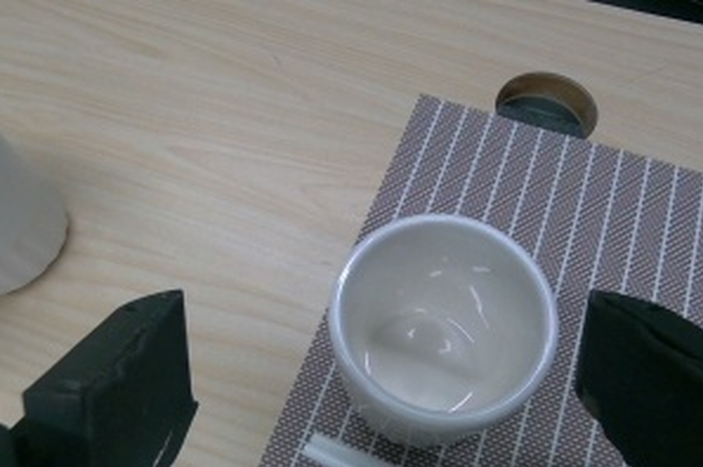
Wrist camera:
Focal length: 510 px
Locate the striped placemat and estimate the distance from the camera (millimeters). x=664, y=237, 225mm
Hey, how wide's the small white cup at x=442, y=319? A rough figure will do. Reply in plain English. 63mm wide.
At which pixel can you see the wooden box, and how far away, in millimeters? This photo doesn't show any wooden box.
